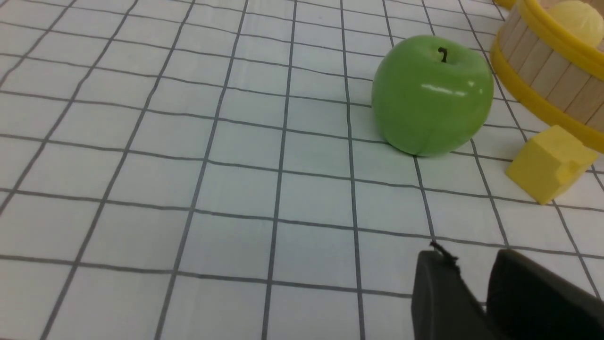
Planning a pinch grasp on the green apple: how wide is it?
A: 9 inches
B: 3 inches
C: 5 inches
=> B
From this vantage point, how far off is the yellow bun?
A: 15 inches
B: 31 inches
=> A
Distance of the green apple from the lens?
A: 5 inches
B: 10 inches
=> B
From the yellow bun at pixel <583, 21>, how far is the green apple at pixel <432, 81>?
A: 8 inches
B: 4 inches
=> A
